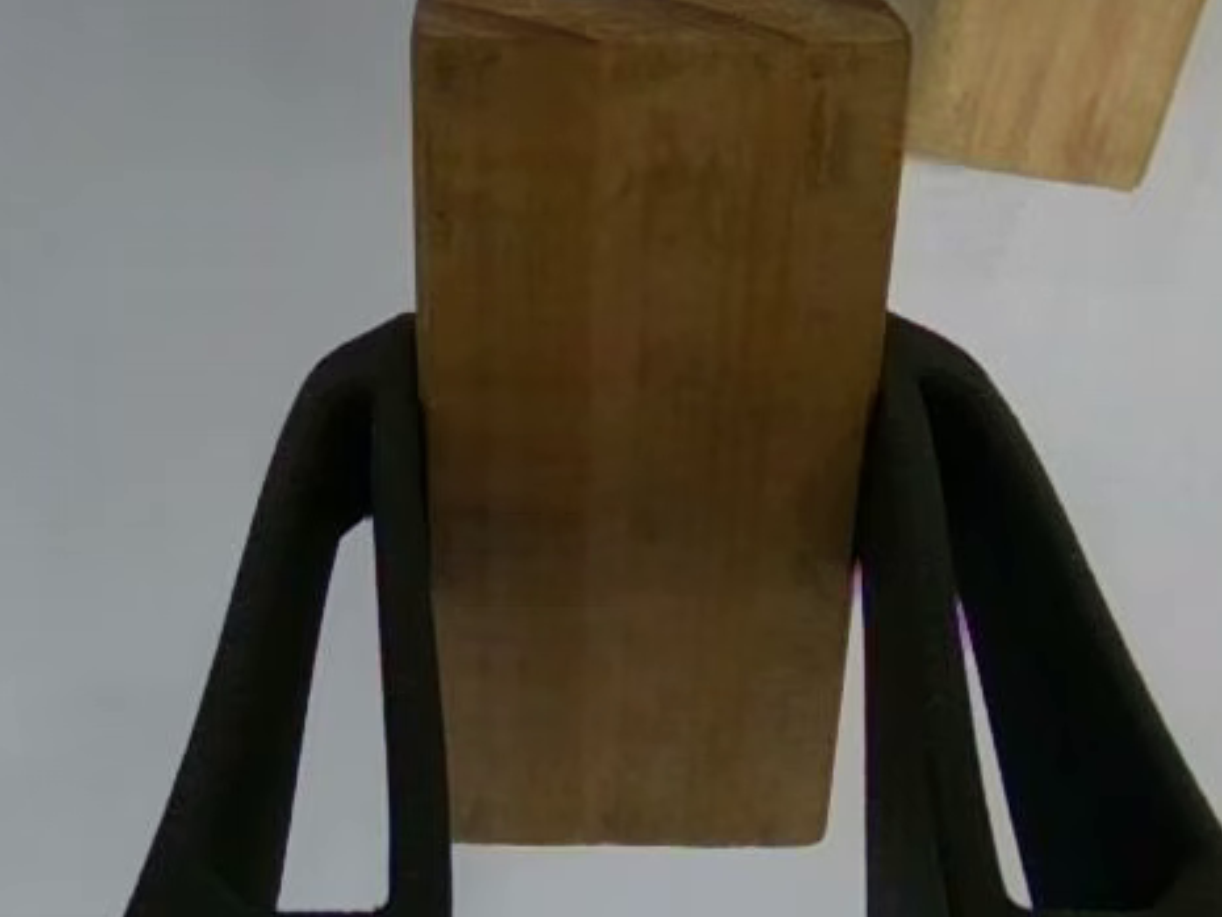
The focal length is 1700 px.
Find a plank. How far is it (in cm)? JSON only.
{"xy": [653, 119], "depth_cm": 10.2}
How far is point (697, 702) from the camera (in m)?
0.122
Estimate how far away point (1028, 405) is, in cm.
27.3
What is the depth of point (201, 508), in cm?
27.7
